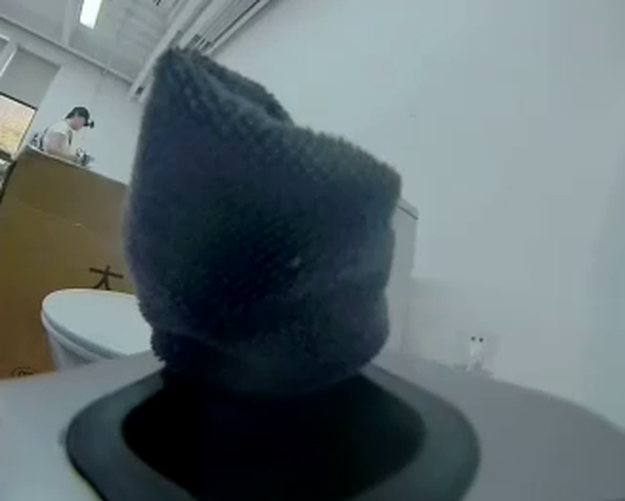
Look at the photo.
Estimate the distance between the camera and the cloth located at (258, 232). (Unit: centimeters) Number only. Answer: 5.9
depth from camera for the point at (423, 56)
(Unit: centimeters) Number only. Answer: 76.9
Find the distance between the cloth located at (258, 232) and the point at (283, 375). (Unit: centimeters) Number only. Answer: 4.1
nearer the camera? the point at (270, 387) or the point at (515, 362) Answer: point at (270, 387)
